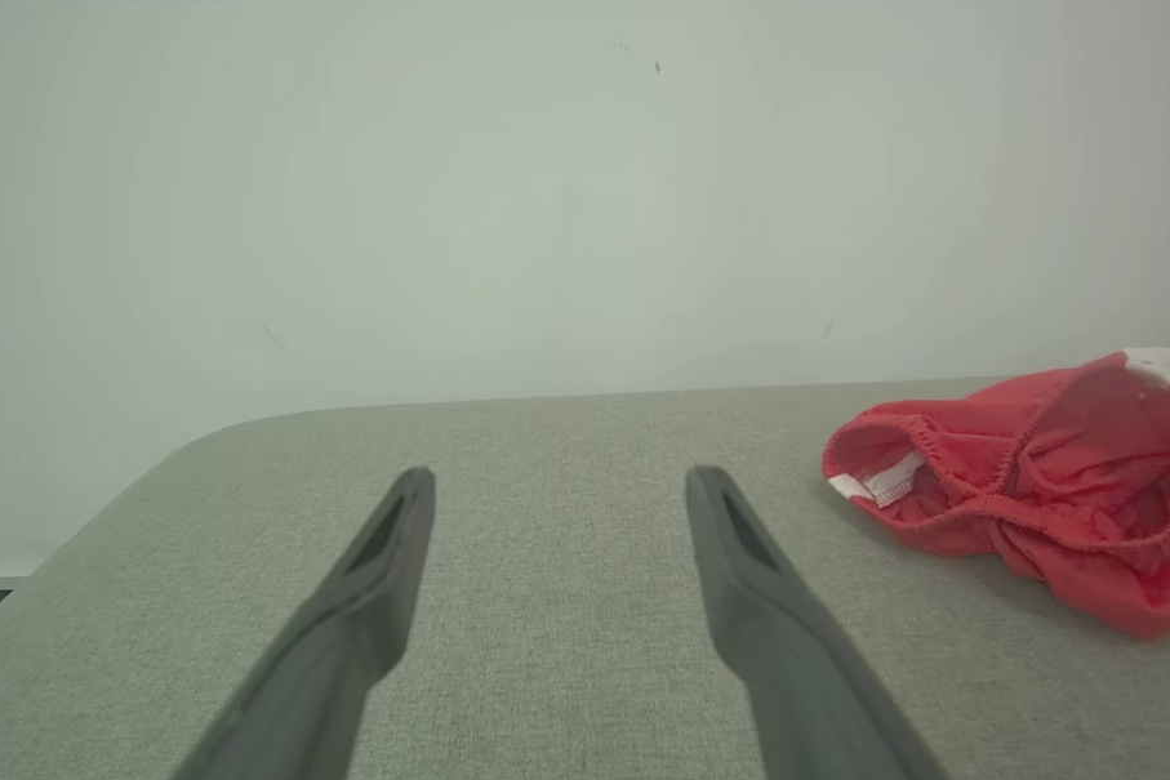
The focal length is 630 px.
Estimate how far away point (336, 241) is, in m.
0.604
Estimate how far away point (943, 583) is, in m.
0.275
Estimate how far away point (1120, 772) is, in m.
0.202
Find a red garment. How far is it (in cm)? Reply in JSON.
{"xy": [1104, 469], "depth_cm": 25.3}
